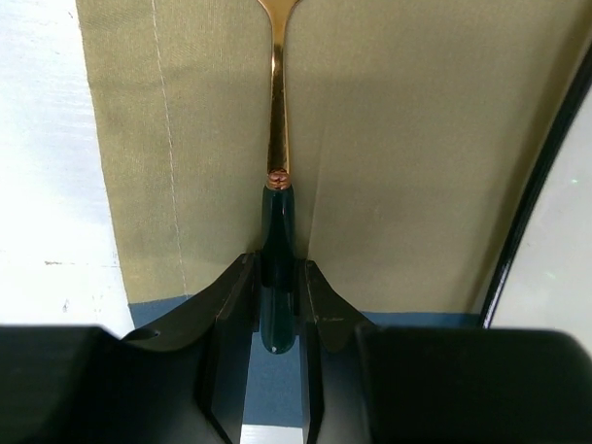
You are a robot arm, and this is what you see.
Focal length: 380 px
I'd like the distance from the camera to the point at (307, 119).
121 millimeters
From this vantage point, how far off is the gold-stemmed utensil at (278, 152)?
125 millimeters
How distant is the point at (307, 119) from the gold-stemmed utensil at (278, 152)?
14 millimeters
what is distance between the point at (405, 101) and the point at (175, 53)
70 millimeters
Between the point at (367, 290) and the point at (414, 67), how far is it?
87 millimeters
What's the depth to the point at (414, 67)?
112 millimeters
